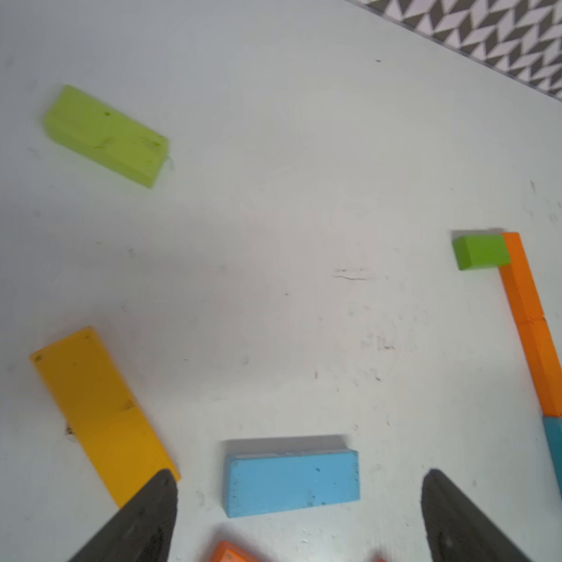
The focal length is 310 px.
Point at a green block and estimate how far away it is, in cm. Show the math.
Pixel: (85, 123)
Opposite edges: (94, 160), (118, 111)
Size in the image = sqrt((118 - 94)^2 + (160 - 111)^2) = 55 px
Actual size ≈ 3.3 cm
Distance = focal length * actual size / size in the image = 310 * 3.3 / 55 = 18.6 cm
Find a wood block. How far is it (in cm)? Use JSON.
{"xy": [94, 396], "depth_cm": 16.3}
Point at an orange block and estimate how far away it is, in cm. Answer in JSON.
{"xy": [553, 391], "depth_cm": 30.7}
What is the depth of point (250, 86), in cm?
26.5
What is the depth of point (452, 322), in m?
0.293
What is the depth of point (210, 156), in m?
0.234
